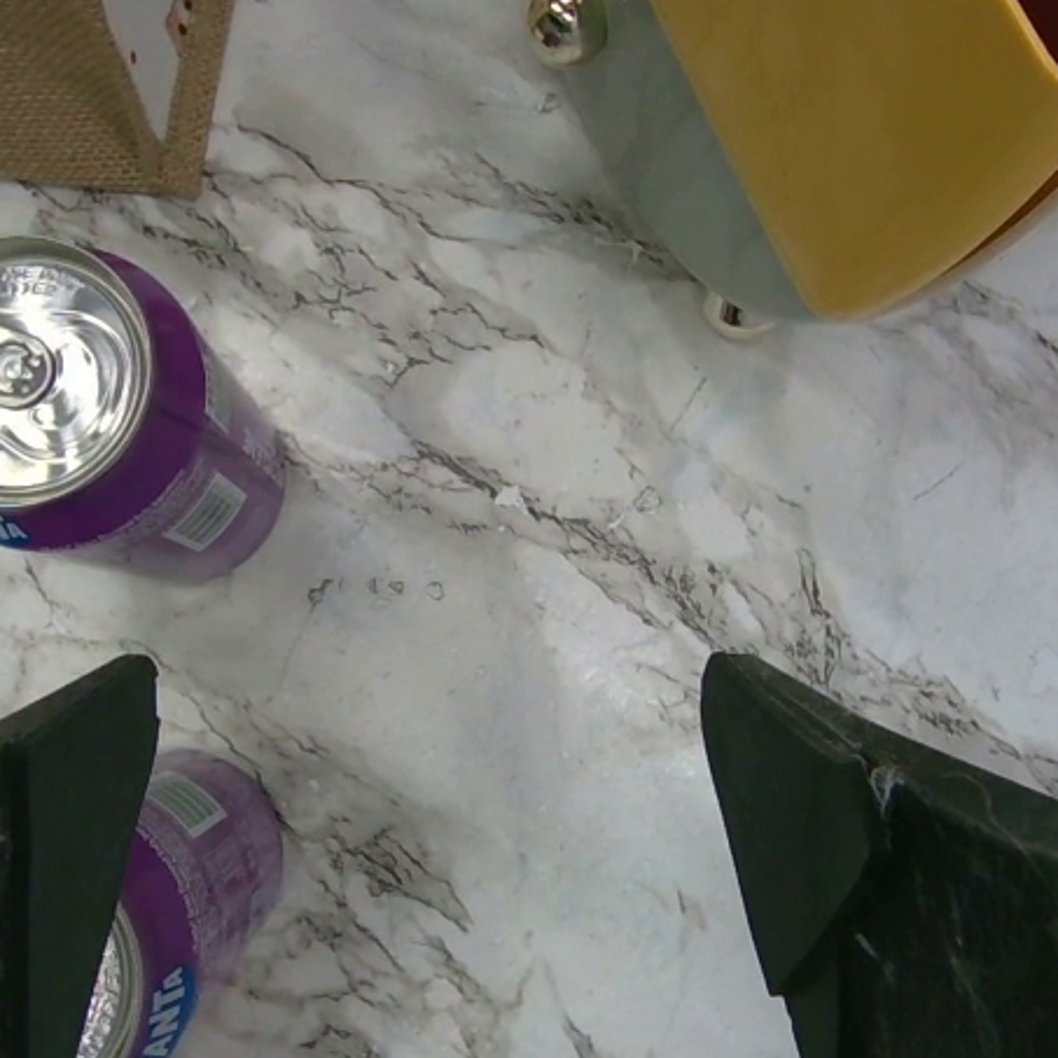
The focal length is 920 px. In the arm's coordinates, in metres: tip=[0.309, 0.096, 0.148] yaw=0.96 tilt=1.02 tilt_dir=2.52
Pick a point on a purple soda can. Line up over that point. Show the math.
Purple soda can: pixel (59, 412)
Where the gripper would land: (436, 680)
Gap right in the image ≈ -0.070 m
Gap up in the image ≈ 0.050 m
Image right, in the arm's axes = (cos(yaw), sin(yaw)) = (cos(0.96), sin(0.96)) = (0.574, 0.819)
Image up, in the arm's axes = (-sin(yaw), cos(yaw)) = (-0.819, 0.574)
Move = gap right × image right + gap up × image up = -0.070 × (0.574, 0.819) + 0.050 × (-0.819, 0.574) = (-0.081, -0.029) m
Target = tip + move = (0.309, 0.096) + (-0.081, -0.029) = (0.228, 0.067) m
Length of the move = √((-0.081)² + (-0.029)²) = 0.086 m
Lined up before the move (within 0.02 m)? 0.086 ≥ 0.02, so no
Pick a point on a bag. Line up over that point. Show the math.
Bag: pixel (43, 87)
Where the gripper would land: (436, 680)
Gap right in the image ≈ -0.110 m
Gap up in the image ≈ 0.168 m
Image right, in the arm's axes = (cos(yaw), sin(yaw)) = (cos(0.96), sin(0.96)) = (0.574, 0.819)
Image up, in the arm's axes = (-sin(yaw), cos(yaw)) = (-0.819, 0.574)
Move = gap right × image right + gap up × image up = -0.110 × (0.574, 0.819) + 0.168 × (-0.819, 0.574) = (-0.201, 0.006) m
Target = tip + move = (0.309, 0.096) + (-0.201, 0.006) = (0.108, 0.102) m
Length of the move = √((-0.201)² + 0.006²) = 0.201 m
Lined up before the move (within 0.02 m)? 0.201 ≥ 0.02, so no
